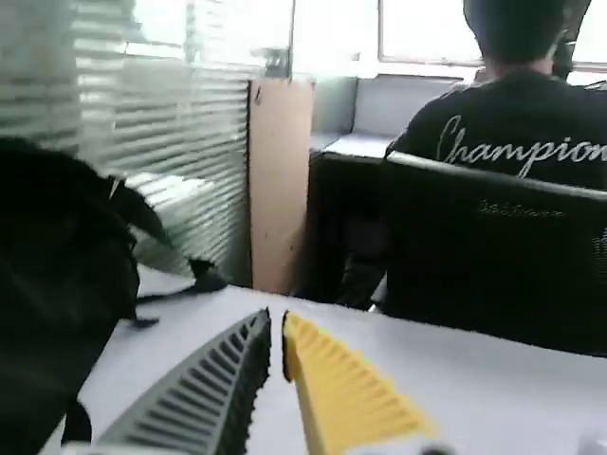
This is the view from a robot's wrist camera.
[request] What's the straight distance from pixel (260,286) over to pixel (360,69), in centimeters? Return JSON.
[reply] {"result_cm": 115.9}
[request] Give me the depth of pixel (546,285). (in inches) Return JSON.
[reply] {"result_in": 21.0}
